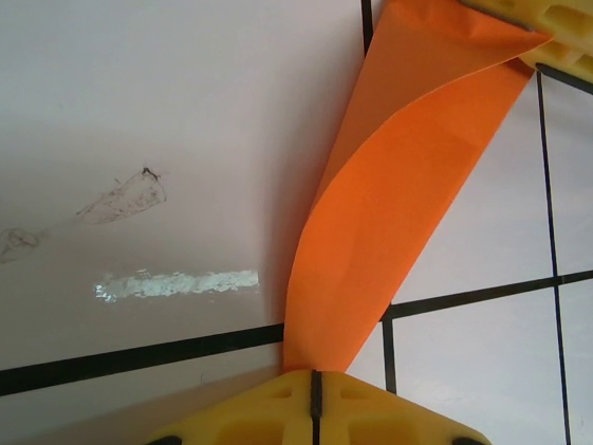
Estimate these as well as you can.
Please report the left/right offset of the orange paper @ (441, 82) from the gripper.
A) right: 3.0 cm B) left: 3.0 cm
A

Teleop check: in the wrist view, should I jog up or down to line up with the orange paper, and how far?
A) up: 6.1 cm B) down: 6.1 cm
A

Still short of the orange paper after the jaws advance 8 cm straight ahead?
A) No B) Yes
A

